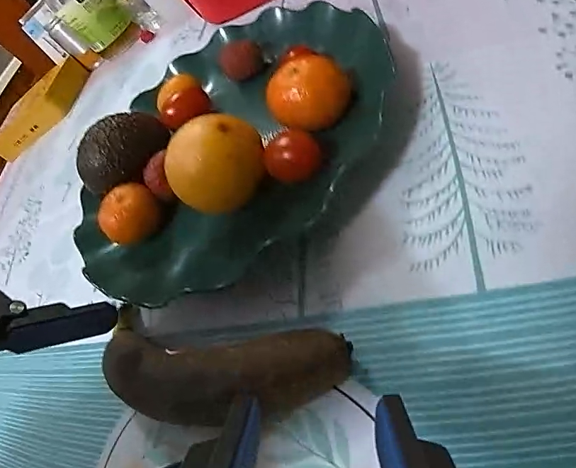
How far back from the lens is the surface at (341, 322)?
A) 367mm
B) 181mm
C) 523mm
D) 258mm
B
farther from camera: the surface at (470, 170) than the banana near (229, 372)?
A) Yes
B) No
A
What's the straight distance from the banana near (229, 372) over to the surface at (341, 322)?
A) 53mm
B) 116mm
A
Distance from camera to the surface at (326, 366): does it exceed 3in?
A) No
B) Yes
B
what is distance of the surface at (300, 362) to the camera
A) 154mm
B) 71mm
A
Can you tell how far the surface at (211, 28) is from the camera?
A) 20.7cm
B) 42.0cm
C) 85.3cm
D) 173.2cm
B
